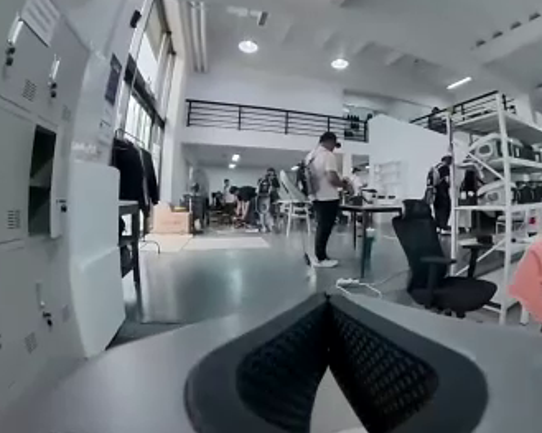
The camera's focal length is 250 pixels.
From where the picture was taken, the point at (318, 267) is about 9.3 feet away.
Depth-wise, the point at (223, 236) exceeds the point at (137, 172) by 7.9 feet.
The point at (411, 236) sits 5.5 feet from the camera.
